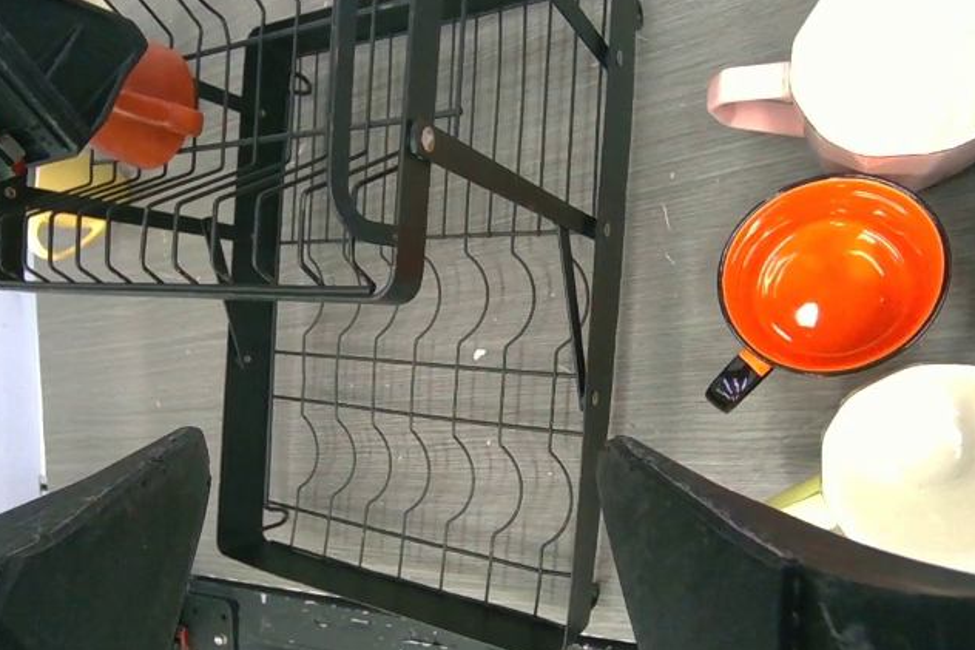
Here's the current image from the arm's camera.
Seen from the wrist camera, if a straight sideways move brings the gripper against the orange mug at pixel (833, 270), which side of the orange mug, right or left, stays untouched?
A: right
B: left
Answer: A
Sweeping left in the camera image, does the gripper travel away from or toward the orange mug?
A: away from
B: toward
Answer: A
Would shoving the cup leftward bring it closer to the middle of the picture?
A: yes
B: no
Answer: A
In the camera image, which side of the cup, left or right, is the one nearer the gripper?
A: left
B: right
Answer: A
